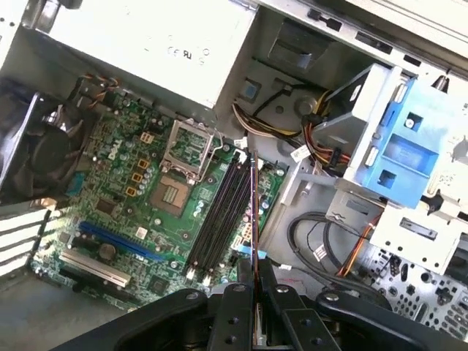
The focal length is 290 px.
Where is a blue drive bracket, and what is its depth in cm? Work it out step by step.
Pixel: (410, 137)
Opposite edges: (382, 196), (435, 88)
Size in the image = √((435 − 382)² + (196 − 88)²) = 120 px
Physical size ≈ 8.2 cm
Distance from the camera = focal length × physical size / size in the image = 290 × 8.2 / 120 = 19.8 cm
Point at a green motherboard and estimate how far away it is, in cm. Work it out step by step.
Pixel: (132, 202)
Opposite edges: (120, 307), (191, 125)
Size in the image = √((191 − 120)² + (307 − 125)²) = 195 px
Physical size ≈ 24.4 cm
Distance from the camera = focal length × physical size / size in the image = 290 × 24.4 / 195 = 36.3 cm
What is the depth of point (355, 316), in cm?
9.4
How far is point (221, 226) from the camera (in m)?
0.349
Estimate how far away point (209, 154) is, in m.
0.344
